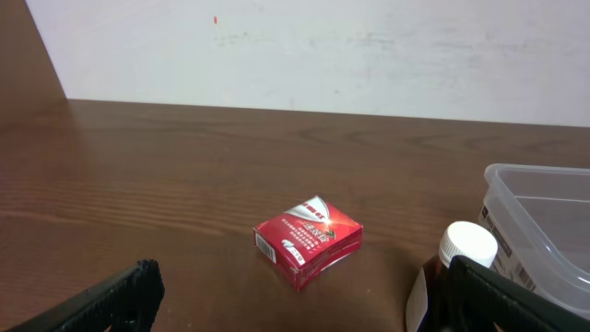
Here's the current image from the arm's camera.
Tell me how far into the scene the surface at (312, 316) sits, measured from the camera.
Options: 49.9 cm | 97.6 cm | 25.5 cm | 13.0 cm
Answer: 25.5 cm
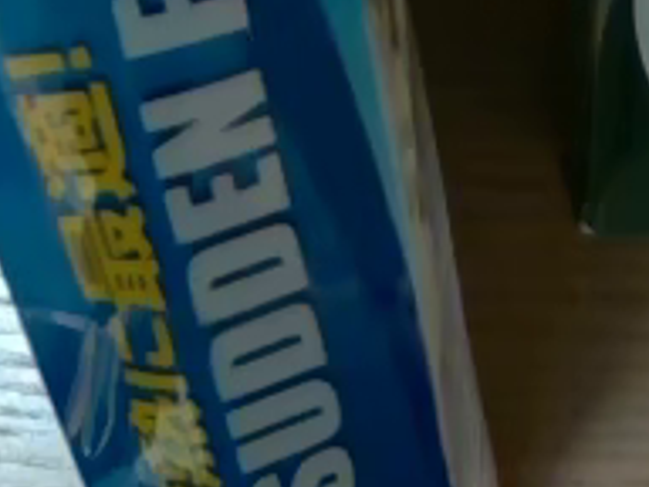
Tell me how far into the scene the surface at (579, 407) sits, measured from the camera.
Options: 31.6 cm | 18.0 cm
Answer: 18.0 cm
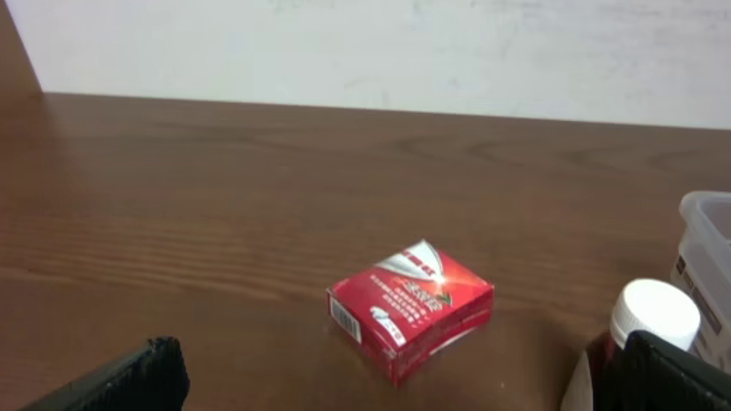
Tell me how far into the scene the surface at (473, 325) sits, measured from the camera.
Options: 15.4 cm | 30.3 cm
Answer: 30.3 cm
